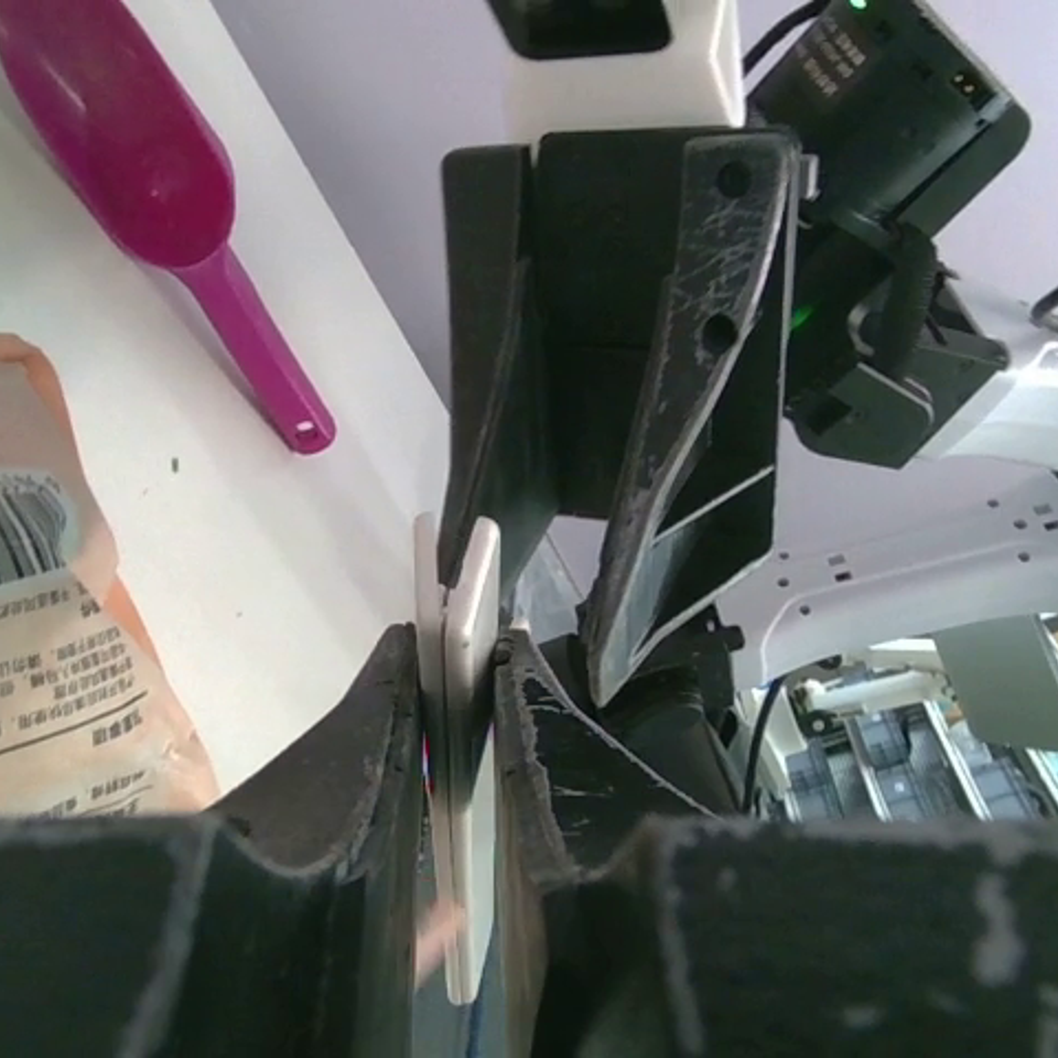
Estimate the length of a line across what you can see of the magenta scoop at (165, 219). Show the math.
Physical size ≈ 5.6 cm
Edge pixels: (121, 250), (232, 175)
Size in the image = √((232 - 121)² + (250 - 175)²) = 134 px
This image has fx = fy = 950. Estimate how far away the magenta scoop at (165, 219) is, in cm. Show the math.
Distance from the camera = focal length · physical size / size in the image = 950 · 5.6 / 134 = 39.7 cm
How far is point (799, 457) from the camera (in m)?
0.790
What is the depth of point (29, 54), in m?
0.348
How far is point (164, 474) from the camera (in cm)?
36.7
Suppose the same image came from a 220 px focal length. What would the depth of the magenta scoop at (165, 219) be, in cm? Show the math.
Distance from the camera = focal length · physical size / size in the image = 220 · 5.6 / 134 = 9.2 cm
